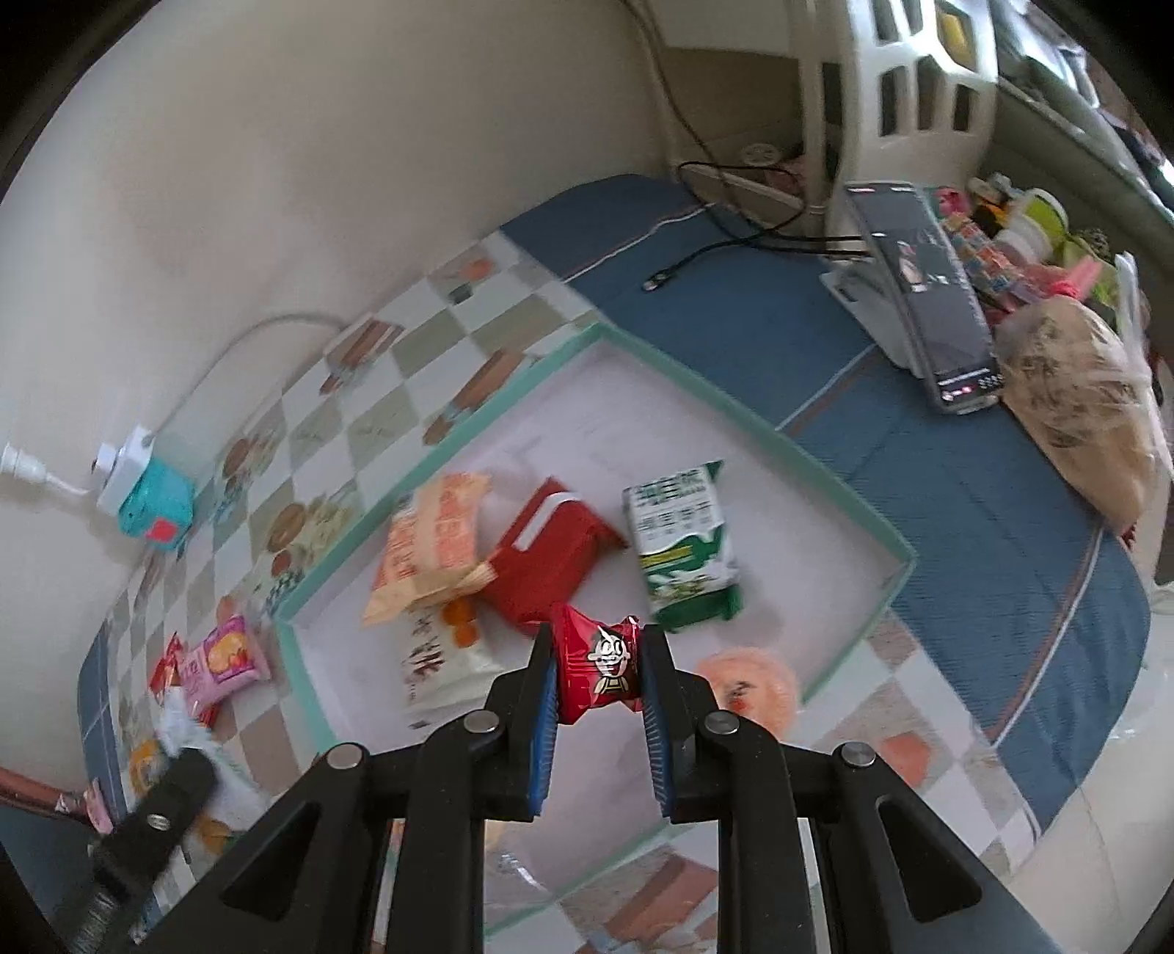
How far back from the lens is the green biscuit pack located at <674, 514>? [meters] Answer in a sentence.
Seen from the camera, the green biscuit pack located at <674, 514> lies at a depth of 0.203 m.
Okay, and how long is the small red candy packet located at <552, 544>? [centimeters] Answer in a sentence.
In the real world, the longest dimension of the small red candy packet located at <552, 544> is about 6.5 cm.
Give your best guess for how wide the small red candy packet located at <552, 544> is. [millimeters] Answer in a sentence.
From the image, the width of the small red candy packet located at <552, 544> is estimated at 44 mm.
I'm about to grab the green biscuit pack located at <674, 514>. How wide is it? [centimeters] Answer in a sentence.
The estimated width of the green biscuit pack located at <674, 514> is 4.1 cm.
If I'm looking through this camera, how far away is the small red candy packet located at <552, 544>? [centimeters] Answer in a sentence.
The distance from the camera to the small red candy packet located at <552, 544> is 20.7 cm.
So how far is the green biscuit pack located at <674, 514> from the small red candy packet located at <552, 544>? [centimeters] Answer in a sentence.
From the green biscuit pack located at <674, 514> to the small red candy packet located at <552, 544> it is 5.8 cm.
